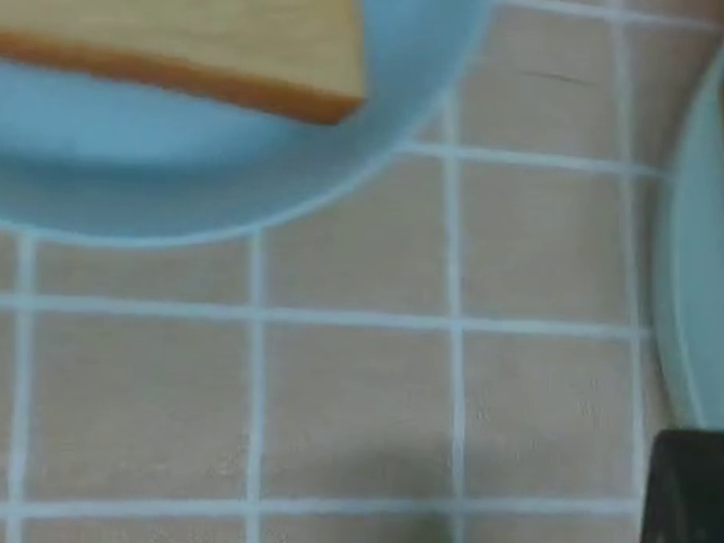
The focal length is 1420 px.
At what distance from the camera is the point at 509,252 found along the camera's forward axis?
1.105ft

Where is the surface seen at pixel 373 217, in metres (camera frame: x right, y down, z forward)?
(0.003, -0.012, 0.320)

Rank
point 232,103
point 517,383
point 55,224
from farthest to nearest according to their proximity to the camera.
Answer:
point 517,383
point 232,103
point 55,224

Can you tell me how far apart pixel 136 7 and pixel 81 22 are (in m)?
0.012

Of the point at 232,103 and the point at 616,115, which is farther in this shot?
the point at 616,115

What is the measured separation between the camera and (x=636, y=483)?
34.5 cm

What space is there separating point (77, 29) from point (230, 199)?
0.152 ft

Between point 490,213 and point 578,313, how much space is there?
1.31 inches

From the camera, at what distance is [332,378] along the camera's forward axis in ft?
1.018

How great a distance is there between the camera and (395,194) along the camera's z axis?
0.324m

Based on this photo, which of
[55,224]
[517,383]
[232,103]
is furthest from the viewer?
[517,383]

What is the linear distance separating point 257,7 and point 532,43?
86 mm

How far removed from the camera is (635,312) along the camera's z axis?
1.151 ft

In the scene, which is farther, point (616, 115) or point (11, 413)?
point (616, 115)

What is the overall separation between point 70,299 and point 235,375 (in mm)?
39

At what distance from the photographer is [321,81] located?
295 mm

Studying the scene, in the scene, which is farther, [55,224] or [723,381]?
[723,381]

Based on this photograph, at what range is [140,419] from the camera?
28.8cm

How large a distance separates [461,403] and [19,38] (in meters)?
0.128

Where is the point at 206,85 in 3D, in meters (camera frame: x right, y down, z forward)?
(-0.032, -0.038, 0.291)

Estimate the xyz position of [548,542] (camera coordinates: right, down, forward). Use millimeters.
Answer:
(42, 62, 331)

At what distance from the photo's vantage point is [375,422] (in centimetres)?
31.4

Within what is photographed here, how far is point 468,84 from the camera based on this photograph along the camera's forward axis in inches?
13.30
